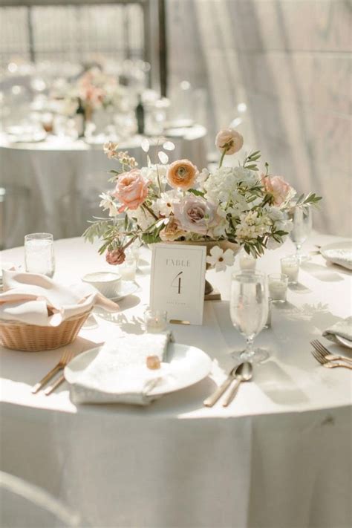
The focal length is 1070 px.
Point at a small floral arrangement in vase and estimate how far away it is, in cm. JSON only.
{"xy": [195, 205], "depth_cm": 219.5}
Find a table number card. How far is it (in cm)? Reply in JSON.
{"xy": [178, 281], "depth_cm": 225.1}
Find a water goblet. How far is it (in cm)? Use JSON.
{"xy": [249, 312], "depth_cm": 193.7}
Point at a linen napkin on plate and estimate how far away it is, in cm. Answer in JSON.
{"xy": [122, 371], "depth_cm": 189.7}
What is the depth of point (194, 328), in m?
2.217
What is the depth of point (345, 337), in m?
2.061
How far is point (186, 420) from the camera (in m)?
1.808
